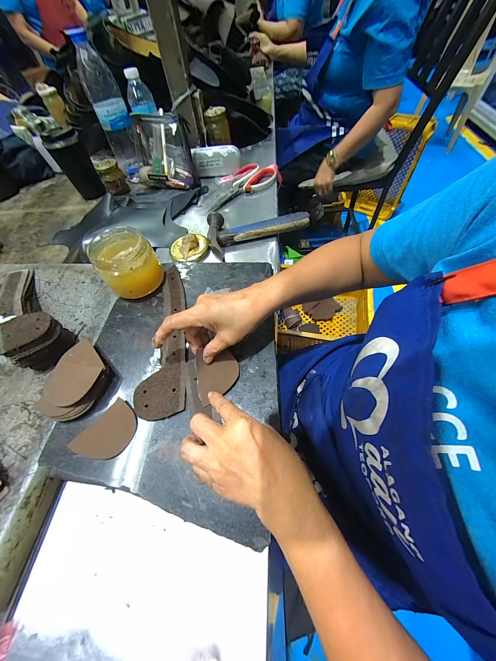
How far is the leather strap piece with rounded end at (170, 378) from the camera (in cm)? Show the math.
Edge pixels: (169, 266), (166, 419)
Actual span parallel to the image plane ~ 21.6 cm
Span in the image = sqrt((169 - 166)**2 + (419 - 266)**2) = 153 px
Focal length ~ 230 px
Distance = focal length * actual span / span in the image = 230 * 21.6 / 153 = 32.5 cm
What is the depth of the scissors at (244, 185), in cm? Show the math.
Edge pixels: (208, 210), (281, 179)
Actual span parallel to the image plane ~ 20.1 cm
Span in the image = sqrt((281 - 208)**2 + (210 - 179)**2) = 79 px
Distance = focal length * actual span / span in the image = 230 * 20.1 / 79 = 58.5 cm
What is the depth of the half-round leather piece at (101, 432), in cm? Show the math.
Edge pixels: (76, 454), (129, 404)
Actual span parallel to the image plane ~ 8.3 cm
Span in the image = sqrt((129 - 76)**2 + (454 - 404)**2) = 73 px
Distance = focal length * actual span / span in the image = 230 * 8.3 / 73 = 26.2 cm
